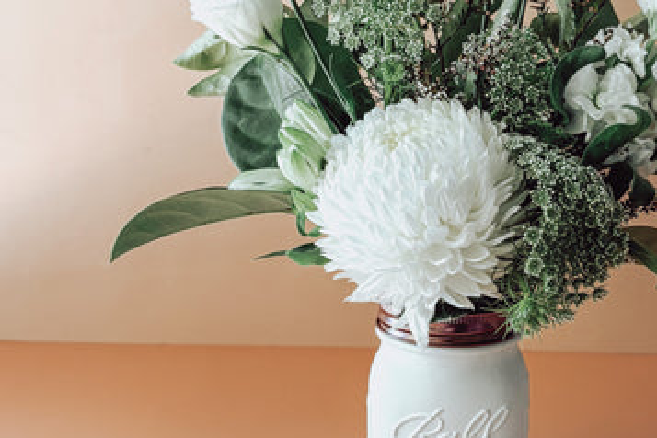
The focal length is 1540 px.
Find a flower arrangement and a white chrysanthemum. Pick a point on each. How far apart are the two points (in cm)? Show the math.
Flower arrangement: at (477, 92), depth: about 102.2 cm
White chrysanthemum: at (420, 208), depth: about 93.9 cm
Gap across the image: about 8.3 cm
Depth gap = 102.2 - 93.9 = 8.3 cm
Total distance = sqrt(gap across the image^2 + depth gap^2) = sqrt(8.3^2 + 8.3^2) = 11.7 cm
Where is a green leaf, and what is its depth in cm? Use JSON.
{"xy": [194, 214], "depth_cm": 106.1}
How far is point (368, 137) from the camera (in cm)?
97.6
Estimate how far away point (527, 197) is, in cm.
99.1
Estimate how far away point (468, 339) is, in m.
1.027
